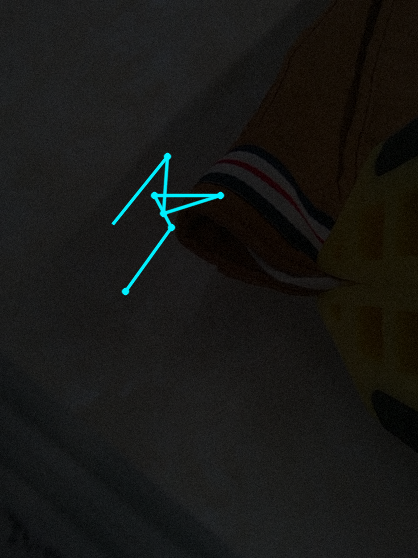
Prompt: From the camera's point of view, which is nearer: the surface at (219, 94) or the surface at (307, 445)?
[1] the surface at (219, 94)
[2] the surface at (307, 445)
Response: 2

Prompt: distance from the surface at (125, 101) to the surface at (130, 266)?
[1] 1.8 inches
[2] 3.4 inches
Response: 2

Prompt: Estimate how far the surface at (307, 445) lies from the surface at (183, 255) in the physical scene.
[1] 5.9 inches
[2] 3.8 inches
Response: 2

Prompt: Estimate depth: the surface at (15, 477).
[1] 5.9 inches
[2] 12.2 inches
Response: 1

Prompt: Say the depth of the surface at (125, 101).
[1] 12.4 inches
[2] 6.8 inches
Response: 2

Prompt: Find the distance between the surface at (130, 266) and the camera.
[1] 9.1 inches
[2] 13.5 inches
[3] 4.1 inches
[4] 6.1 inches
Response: 4

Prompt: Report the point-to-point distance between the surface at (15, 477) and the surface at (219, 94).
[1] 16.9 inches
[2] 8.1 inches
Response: 2

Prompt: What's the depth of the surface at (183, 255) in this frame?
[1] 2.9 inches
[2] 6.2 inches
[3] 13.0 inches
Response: 2

